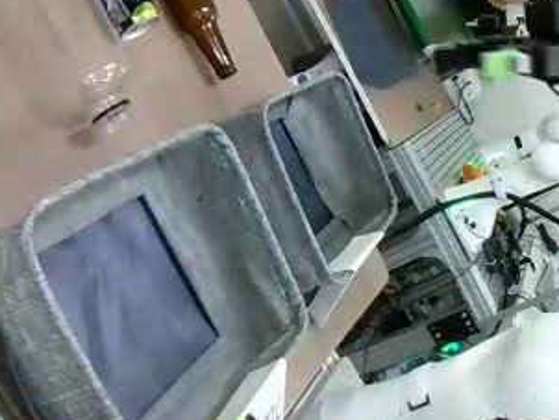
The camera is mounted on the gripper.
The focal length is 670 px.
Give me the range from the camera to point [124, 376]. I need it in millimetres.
roughly 547 mm
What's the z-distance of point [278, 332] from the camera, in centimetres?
roughly 65.7 cm
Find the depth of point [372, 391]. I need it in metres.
roughly 0.959 m
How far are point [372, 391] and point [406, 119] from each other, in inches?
roughly 48.7 in
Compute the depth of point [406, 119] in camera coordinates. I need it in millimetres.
roughly 2038 mm
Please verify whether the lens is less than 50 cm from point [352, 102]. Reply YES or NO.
NO
